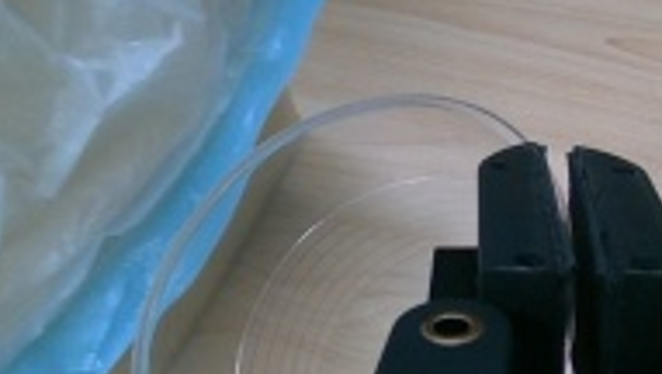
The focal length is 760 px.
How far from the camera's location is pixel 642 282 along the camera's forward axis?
71mm

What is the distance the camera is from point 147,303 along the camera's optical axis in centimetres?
19.0

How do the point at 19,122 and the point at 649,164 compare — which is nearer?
the point at 19,122

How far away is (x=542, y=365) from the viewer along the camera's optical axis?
0.077 m

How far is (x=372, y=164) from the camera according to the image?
29.1cm

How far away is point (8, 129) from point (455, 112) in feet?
0.563

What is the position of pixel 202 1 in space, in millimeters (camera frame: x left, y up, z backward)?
(31, 47, -198)

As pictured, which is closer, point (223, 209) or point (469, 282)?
point (469, 282)

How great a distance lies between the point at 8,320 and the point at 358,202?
0.138 metres

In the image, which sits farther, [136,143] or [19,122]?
[136,143]

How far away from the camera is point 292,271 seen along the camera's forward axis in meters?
0.276

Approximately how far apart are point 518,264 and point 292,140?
22.7 centimetres

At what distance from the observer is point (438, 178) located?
28.0 centimetres

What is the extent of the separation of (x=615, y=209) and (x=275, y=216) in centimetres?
21.2

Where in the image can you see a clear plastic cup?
(327, 264)

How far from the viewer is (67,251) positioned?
181 mm

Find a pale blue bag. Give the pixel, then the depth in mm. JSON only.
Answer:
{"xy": [15, 91], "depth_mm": 166}

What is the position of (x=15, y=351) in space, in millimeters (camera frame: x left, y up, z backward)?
(64, -34, -175)

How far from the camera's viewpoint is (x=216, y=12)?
205mm
